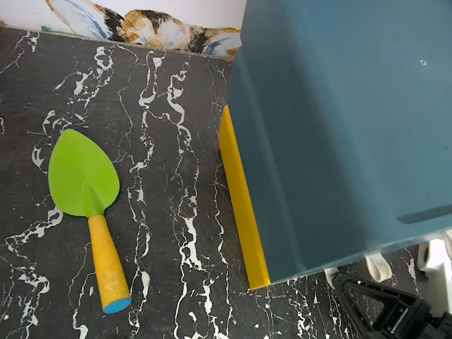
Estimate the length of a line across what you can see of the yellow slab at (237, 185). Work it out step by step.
Real span ≈ 19.8 cm
Edge pixels: (222, 116), (260, 287)
Span in the image = sqrt((260 - 222)^2 + (287 - 116)^2) = 175 px
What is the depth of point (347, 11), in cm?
16.9
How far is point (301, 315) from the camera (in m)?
0.313
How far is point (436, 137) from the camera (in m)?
0.147
